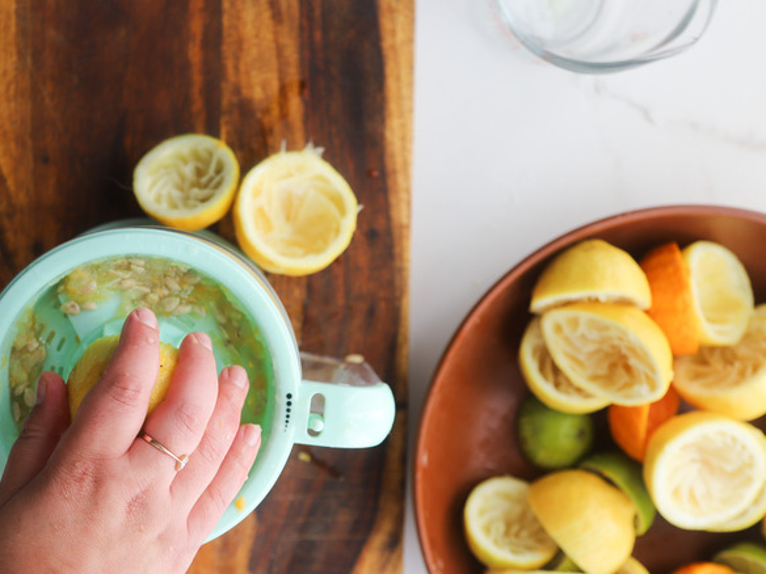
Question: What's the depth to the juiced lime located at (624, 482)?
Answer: ~19.7 in

